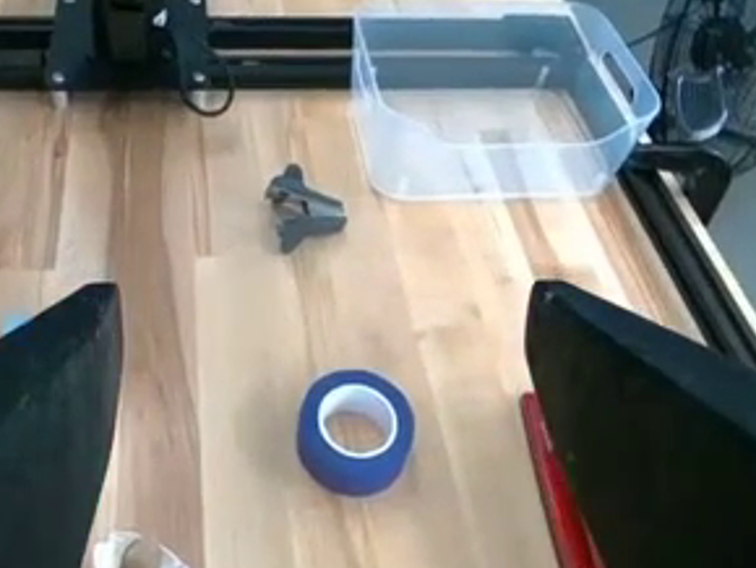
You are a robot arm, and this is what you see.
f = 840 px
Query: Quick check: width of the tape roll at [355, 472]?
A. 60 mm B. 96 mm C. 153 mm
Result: A
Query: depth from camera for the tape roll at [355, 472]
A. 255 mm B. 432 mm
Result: B
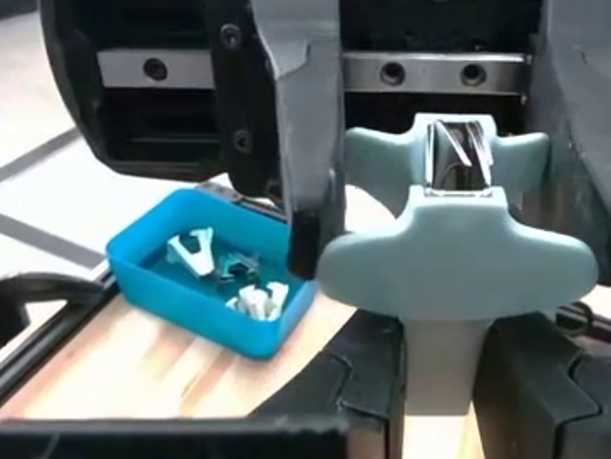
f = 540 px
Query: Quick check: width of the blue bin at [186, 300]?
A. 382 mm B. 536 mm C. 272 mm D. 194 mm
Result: D
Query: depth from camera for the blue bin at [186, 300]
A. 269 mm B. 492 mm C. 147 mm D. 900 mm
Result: B
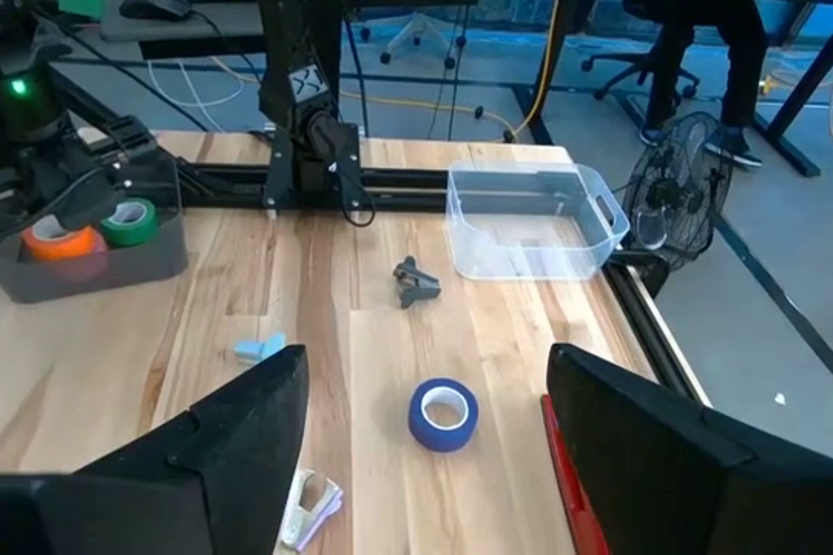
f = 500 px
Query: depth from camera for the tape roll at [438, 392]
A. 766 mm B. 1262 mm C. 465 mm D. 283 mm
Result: C
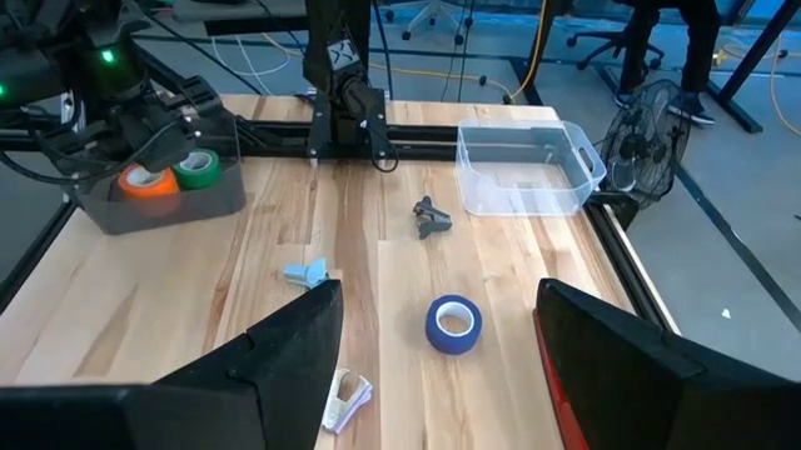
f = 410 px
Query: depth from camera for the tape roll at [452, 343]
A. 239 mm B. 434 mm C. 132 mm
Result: B
